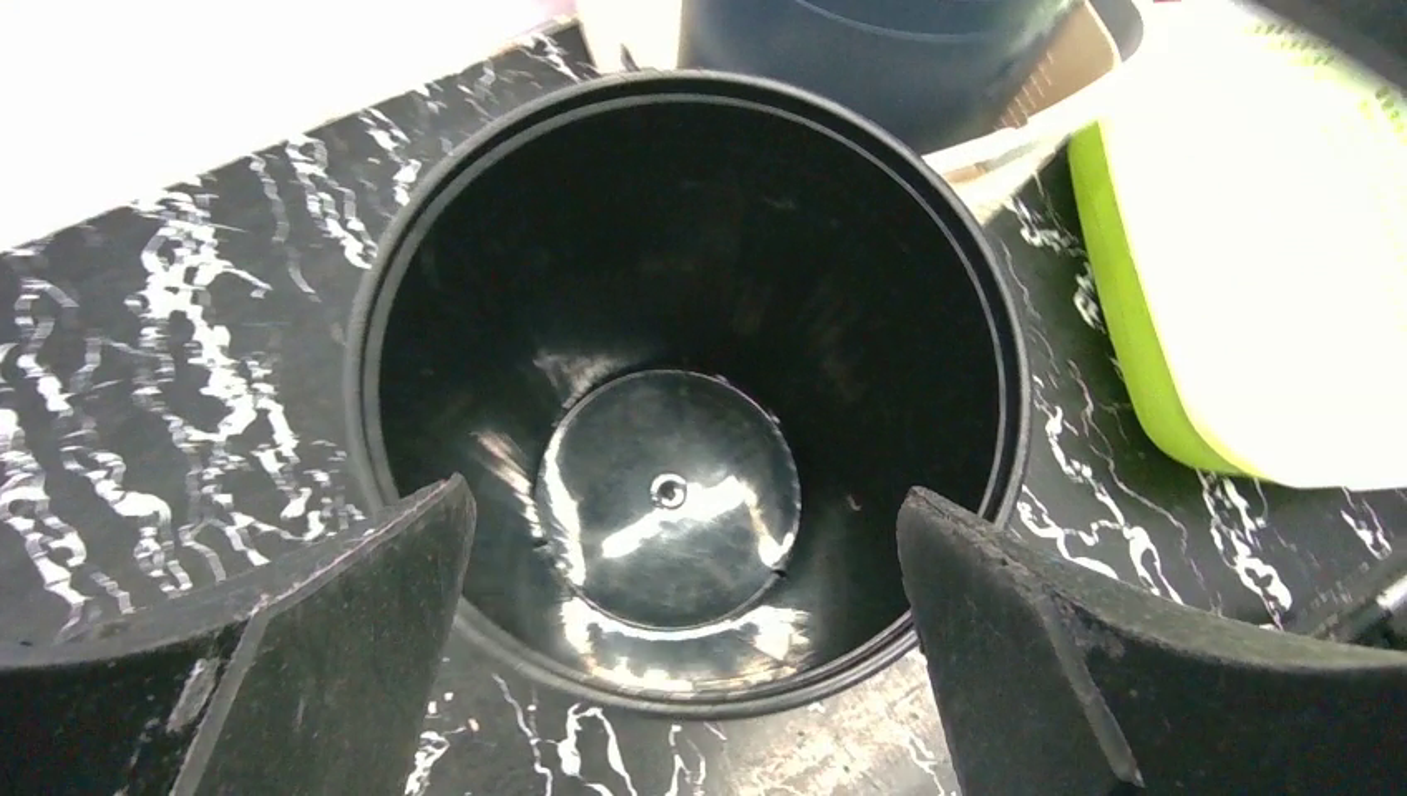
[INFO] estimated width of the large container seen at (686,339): 229 millimetres
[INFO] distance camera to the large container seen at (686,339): 467 millimetres
